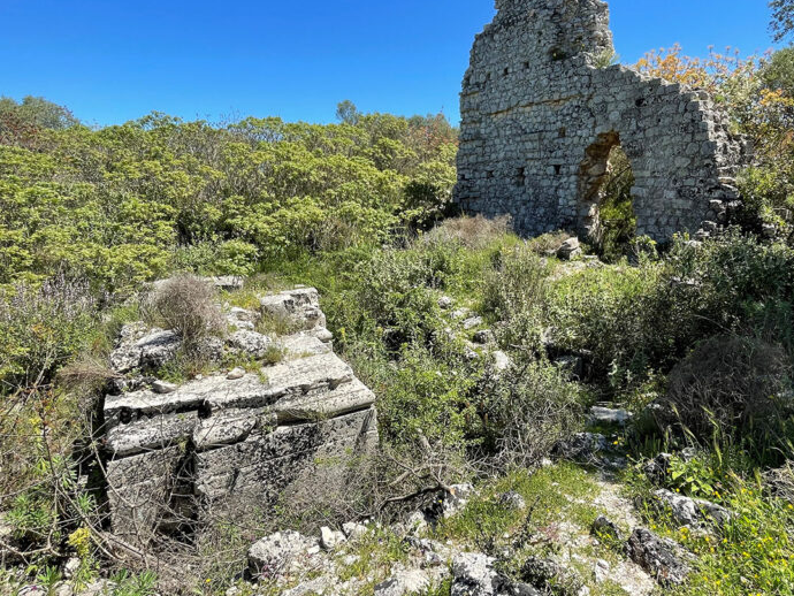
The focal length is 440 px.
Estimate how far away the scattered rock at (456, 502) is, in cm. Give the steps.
Edge pixels: (466, 483), (443, 517)
Actual size ≈ 29.8 cm
Size in the image = sqrt((466 - 443)^2 + (517 - 483)^2) = 41 px
Distance from the camera = focal length * actual size / size in the image = 440 * 29.8 / 41 = 319.8 cm
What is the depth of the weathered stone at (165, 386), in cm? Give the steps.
Edge pixels: (151, 384), (176, 390)
Actual size ≈ 21.0 cm
Size in the image = sqrt((176 - 151)^2 + (390 - 384)^2) = 26 px
Distance from the camera = focal length * actual size / size in the image = 440 * 21.0 / 26 = 355.4 cm
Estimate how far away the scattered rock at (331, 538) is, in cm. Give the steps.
Edge pixels: (319, 540), (346, 540)
Actual size ≈ 18.7 cm
Size in the image = 346 - 319 = 27 px
Distance from the camera = focal length * actual size / size in the image = 440 * 18.7 / 27 = 304.7 cm
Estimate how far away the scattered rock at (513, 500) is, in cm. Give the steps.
Edge pixels: (498, 501), (525, 501)
Actual size ≈ 18.5 cm
Size in the image = 525 - 498 = 27 px
Distance from the camera = focal length * actual size / size in the image = 440 * 18.5 / 27 = 301.5 cm
